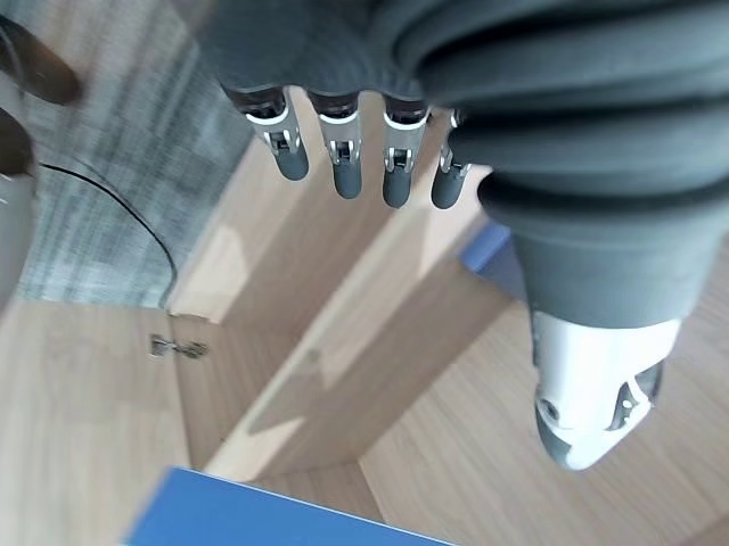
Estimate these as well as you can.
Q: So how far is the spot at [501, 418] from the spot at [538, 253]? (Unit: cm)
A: Straight line: 62.7 cm.
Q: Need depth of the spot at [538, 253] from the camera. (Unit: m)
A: 0.056 m from the camera.
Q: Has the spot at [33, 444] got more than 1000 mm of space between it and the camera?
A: No
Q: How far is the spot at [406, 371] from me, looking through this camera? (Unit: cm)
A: Somewhere near 62.4 cm.
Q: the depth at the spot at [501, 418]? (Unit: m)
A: I'd estimate 0.611 m.
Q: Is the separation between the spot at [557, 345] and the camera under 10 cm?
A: Yes
